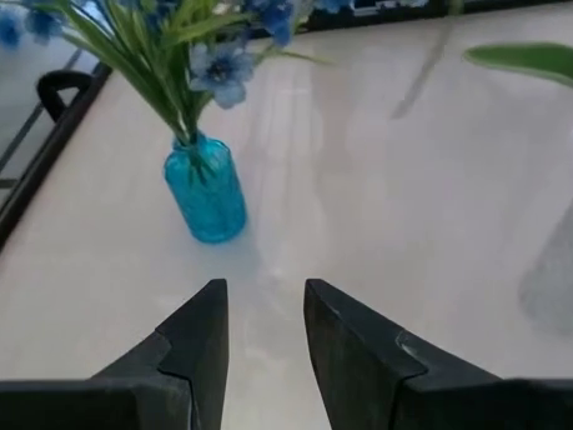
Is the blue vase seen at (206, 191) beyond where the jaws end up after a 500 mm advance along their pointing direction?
nope

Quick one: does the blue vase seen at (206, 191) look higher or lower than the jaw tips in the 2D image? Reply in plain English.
In the 2D image, the blue vase seen at (206, 191) appears higher than the jaw tips.

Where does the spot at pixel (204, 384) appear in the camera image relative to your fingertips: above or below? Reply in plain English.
The spot at pixel (204, 384) appears below the fingertips in the camera image.

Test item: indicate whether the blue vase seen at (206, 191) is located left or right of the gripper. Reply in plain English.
In this image, the blue vase seen at (206, 191) sits on the gripper's left.

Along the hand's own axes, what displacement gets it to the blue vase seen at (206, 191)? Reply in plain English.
The fingertips will meet the blue vase seen at (206, 191) after a gripper-frame move of 31 mm left, 38 mm down and 257 mm forward.

